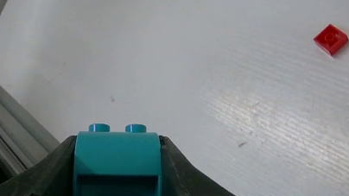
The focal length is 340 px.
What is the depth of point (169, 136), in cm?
32.6
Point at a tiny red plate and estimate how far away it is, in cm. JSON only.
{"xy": [332, 39], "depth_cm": 24.7}
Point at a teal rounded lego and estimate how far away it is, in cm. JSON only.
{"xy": [117, 177], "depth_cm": 12.0}
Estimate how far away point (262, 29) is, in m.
0.29
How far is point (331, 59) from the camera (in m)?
0.25
